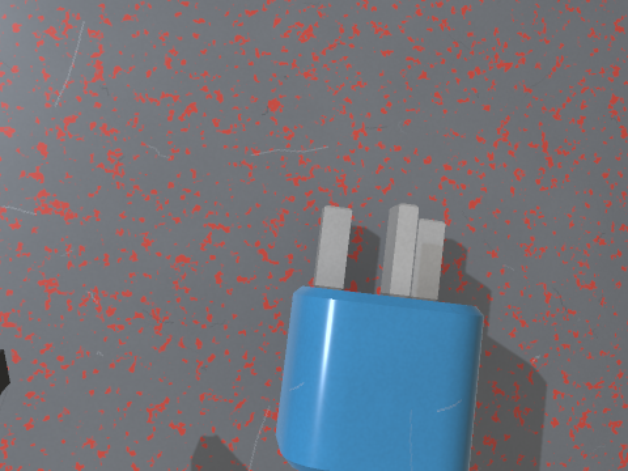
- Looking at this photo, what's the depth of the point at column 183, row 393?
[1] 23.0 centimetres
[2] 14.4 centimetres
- [2]
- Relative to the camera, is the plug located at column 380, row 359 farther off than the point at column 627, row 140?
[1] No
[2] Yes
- [1]
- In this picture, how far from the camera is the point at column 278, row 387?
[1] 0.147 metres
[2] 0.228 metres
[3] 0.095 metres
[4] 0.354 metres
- [1]
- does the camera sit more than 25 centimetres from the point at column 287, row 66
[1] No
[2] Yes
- [1]
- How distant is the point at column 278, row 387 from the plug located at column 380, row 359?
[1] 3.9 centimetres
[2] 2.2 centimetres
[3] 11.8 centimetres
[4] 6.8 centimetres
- [1]
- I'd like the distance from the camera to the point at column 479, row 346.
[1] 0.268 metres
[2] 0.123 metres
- [2]
